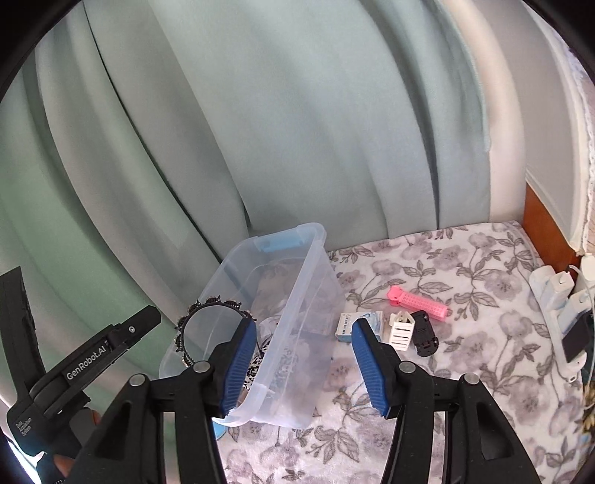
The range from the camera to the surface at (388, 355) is 0.084 meters.
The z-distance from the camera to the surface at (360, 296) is 0.422 meters.
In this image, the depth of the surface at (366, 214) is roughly 0.452 meters.
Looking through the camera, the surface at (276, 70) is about 0.255 meters away.
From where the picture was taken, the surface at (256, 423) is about 0.313 meters away.
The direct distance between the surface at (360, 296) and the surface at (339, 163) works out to 0.248 meters.
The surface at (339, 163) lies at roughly 0.374 meters from the camera.
